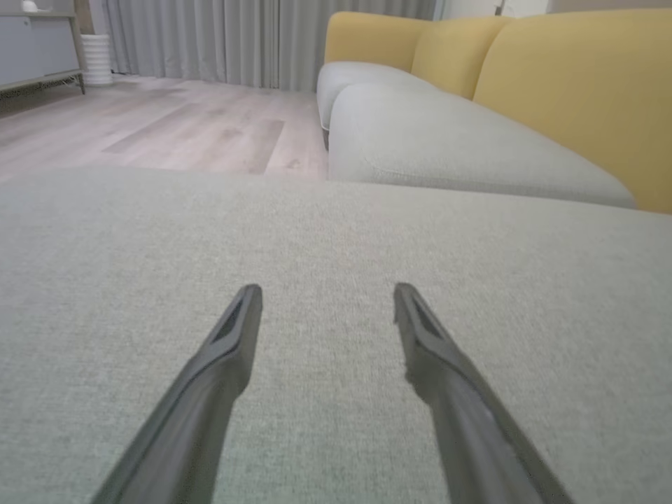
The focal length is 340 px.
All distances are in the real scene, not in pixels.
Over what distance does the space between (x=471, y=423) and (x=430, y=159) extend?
24.17 inches

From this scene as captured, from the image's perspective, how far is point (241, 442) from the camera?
14.1cm

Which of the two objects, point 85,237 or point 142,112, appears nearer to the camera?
point 85,237

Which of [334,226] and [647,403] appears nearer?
[647,403]

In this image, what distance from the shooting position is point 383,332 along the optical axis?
0.197 meters

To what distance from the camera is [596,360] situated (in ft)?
0.641

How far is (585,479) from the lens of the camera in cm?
14.3

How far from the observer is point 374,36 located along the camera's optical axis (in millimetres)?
2514

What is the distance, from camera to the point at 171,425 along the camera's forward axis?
59 mm

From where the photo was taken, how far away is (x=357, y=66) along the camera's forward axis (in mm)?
2160

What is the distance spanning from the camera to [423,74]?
7.331ft

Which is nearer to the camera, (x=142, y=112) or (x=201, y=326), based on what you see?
(x=201, y=326)

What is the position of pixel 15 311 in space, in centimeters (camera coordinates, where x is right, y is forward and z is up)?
(-18.3, 18.3, -3.4)

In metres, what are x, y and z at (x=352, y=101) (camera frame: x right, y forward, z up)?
(0.054, 1.151, 0.494)

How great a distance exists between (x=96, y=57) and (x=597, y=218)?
334.3cm

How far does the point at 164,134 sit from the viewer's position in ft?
5.765

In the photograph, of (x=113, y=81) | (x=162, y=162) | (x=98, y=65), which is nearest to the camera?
(x=162, y=162)

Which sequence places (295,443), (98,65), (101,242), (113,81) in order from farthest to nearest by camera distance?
(113,81) > (98,65) > (101,242) > (295,443)

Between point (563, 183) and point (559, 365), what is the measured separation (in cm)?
55.6

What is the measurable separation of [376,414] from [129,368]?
122 millimetres

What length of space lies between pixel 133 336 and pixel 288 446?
103 millimetres

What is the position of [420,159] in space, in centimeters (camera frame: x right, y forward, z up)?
(15.1, 62.8, 16.6)

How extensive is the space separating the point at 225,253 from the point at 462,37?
6.223 ft
